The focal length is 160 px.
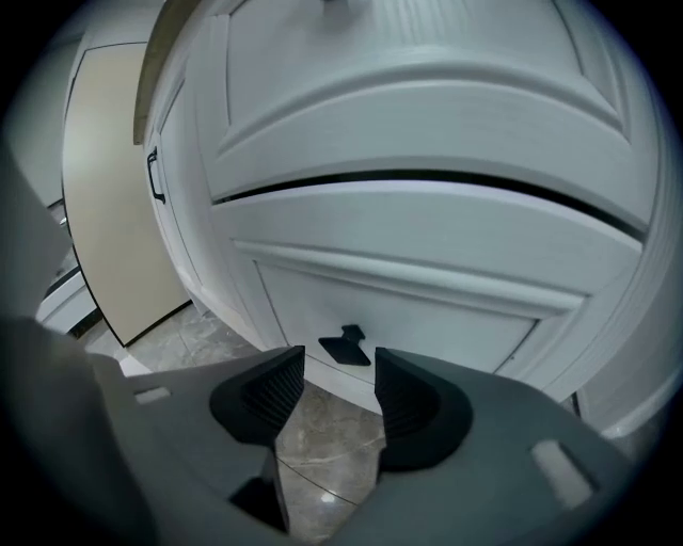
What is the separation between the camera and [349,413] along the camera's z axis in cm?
30.0

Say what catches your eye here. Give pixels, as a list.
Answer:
- small black knob [345,344]

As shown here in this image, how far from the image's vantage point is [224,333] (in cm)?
51.9

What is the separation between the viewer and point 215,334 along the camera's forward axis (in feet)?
1.681

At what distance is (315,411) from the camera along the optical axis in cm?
30.8

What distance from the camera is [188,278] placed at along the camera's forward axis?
377 millimetres
